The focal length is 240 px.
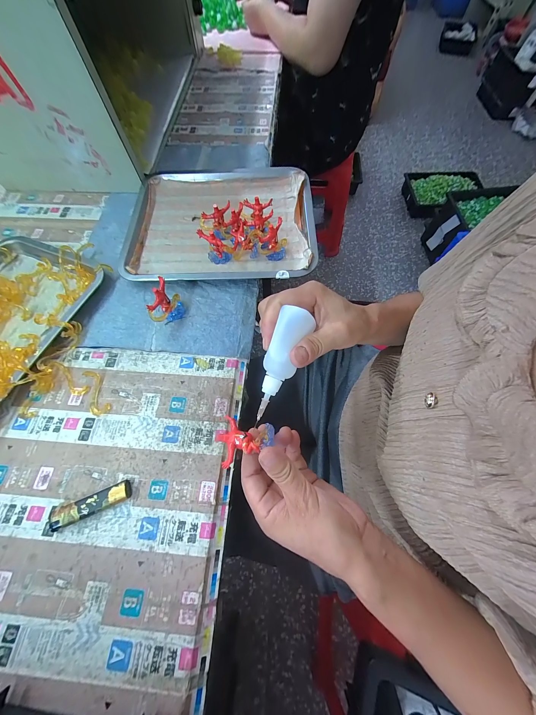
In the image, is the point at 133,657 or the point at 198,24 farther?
the point at 198,24

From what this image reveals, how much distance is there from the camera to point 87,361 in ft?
1.087

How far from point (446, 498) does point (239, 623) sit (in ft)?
3.012

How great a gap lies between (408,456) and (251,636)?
923 millimetres

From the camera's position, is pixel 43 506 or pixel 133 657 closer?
pixel 133 657

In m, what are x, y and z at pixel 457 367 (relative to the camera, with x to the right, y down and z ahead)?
(0.170, 0.009, 0.214)

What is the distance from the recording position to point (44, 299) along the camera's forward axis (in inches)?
14.59

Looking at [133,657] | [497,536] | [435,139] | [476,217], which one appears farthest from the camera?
[435,139]

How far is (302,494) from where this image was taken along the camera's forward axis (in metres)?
0.195

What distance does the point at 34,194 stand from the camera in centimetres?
46.8

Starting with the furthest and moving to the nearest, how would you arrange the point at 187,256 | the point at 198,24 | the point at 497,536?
the point at 198,24 → the point at 187,256 → the point at 497,536

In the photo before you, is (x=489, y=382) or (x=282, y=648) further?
(x=282, y=648)

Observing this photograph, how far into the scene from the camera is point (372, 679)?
34.2 cm

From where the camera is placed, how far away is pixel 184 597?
0.231 m

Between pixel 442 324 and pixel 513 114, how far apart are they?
8.999ft

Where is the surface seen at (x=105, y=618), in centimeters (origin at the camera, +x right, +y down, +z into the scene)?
(-15.4, 24.8, 22.5)

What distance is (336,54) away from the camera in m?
0.636

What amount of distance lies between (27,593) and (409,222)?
1.896 m

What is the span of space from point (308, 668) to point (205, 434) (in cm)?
91.8

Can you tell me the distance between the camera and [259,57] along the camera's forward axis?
66.4 cm

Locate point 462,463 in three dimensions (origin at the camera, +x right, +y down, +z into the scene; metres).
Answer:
(0.147, 0.080, 0.180)

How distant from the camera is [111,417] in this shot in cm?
30.1

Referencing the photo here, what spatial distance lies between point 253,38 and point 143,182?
69.1 cm
